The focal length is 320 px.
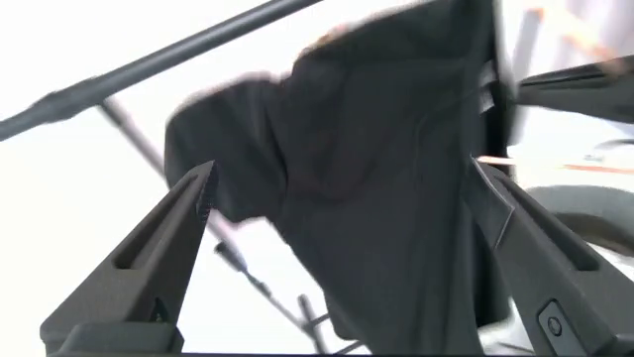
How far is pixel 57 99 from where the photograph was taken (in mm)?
382
